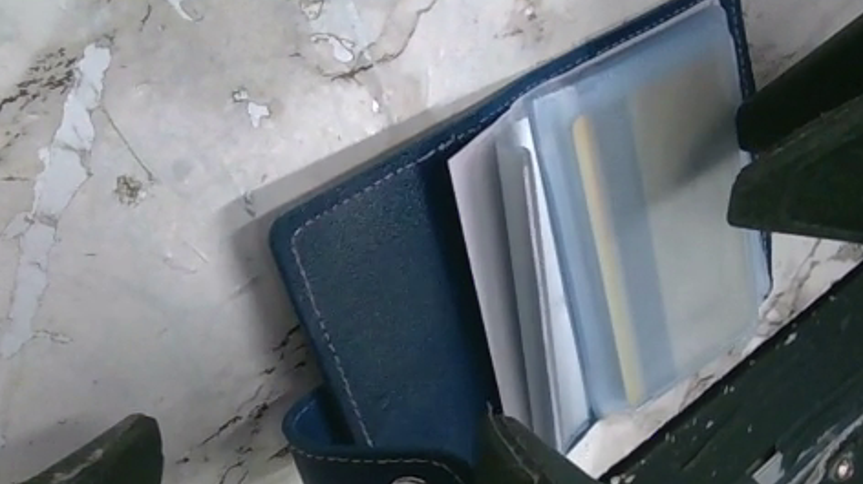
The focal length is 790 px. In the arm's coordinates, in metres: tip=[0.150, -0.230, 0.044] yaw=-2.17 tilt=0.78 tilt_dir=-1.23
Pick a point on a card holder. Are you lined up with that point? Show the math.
Card holder: at (381, 428)
Where the gripper would land, going straight down: (248, 382)
Offset right in the image ≈ 0.025 m
Offset up in the image ≈ -0.011 m
Image right, in the arm's axes = (cos(yaw), sin(yaw)) = (cos(-2.17), sin(-2.17)) = (-0.564, -0.826)
Image up, in the arm's axes = (-sin(yaw), cos(yaw)) = (0.826, -0.564)
Move = offset right × image right + offset up × image up = 0.025 × (-0.564, -0.826) + (-0.011) × (0.826, -0.564) = (-0.023, -0.014) m
Target = tip + move = (0.150, -0.230) + (-0.023, -0.014) = (0.127, -0.244) m
Length of the move = √((-0.023)² + (-0.014)²) = 0.027 m
Lined up (within 0.02 m)? 0.027 ≥ 0.02, so no
